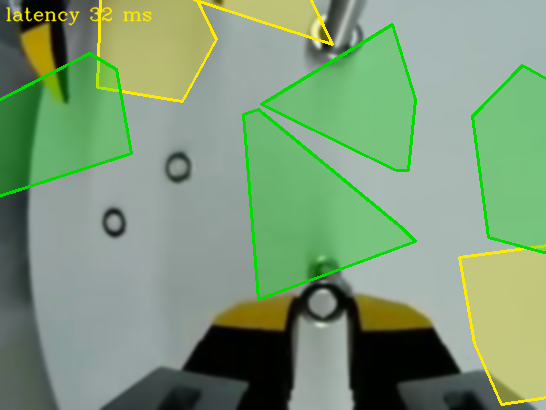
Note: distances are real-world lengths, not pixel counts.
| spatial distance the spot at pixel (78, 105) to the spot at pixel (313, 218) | 188 millimetres. |
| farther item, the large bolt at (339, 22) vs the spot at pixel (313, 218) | The spot at pixel (313, 218). |
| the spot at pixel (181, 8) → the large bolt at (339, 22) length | 126 millimetres. |
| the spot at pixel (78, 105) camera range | 206 millimetres. |
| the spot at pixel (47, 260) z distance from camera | 202 millimetres. |
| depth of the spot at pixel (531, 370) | 194 millimetres. |
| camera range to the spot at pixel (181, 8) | 208 millimetres. |
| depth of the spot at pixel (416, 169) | 202 millimetres. |
